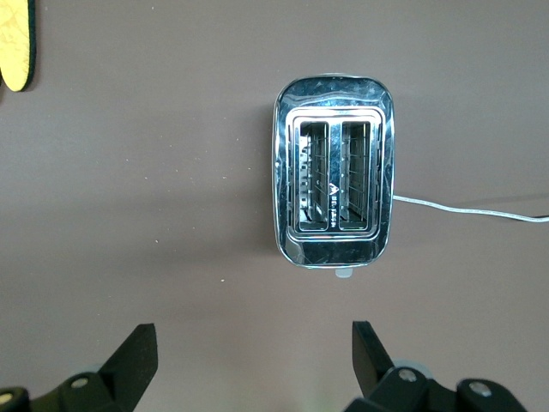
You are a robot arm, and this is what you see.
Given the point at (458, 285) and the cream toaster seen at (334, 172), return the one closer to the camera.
the cream toaster seen at (334, 172)
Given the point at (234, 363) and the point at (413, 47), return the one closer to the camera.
the point at (413, 47)
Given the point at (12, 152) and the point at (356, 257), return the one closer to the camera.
the point at (356, 257)
